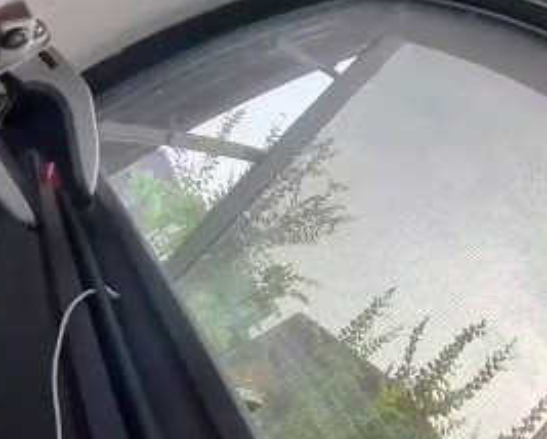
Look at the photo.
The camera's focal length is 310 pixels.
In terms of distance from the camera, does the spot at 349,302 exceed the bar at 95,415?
Yes.
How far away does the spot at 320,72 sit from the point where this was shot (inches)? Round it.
Around 25 in.
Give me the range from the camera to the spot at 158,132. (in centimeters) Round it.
Around 49 cm.
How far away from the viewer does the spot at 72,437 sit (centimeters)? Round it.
Around 7 cm.
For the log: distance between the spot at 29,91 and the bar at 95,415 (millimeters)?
Around 206 mm.
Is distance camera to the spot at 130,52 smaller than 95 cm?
Yes.
